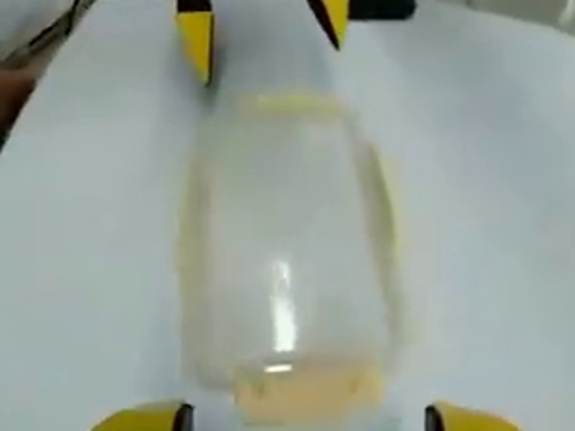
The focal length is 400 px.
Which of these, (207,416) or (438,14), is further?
(438,14)

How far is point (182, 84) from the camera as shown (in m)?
0.29

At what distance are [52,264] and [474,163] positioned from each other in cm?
27.4

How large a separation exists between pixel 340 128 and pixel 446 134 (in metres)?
0.08

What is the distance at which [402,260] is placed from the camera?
0.21m

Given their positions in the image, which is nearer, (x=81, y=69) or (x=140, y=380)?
(x=140, y=380)

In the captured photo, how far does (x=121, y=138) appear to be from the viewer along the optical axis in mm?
255

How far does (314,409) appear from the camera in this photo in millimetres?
165

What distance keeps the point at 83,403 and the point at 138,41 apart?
30.2 cm

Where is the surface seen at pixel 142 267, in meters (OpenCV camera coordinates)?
(-0.076, 0.027, 0.202)

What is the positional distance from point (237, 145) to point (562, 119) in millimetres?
285

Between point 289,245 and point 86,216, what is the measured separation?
12.1cm

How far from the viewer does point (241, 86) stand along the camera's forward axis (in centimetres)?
28.7

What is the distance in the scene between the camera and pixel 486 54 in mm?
345

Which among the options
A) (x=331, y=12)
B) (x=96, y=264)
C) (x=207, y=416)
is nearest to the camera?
(x=207, y=416)

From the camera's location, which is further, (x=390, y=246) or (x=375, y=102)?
(x=375, y=102)

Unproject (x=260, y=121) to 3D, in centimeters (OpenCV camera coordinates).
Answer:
(-1.8, -6.3, 26.6)

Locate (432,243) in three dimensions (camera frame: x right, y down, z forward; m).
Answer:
(0.081, 0.015, 0.217)

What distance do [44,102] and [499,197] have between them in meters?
0.35

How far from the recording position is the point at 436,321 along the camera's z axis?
0.19m

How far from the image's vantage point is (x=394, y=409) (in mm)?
165

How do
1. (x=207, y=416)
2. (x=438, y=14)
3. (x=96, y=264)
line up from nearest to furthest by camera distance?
(x=207, y=416) < (x=96, y=264) < (x=438, y=14)

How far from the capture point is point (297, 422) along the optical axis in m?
0.16
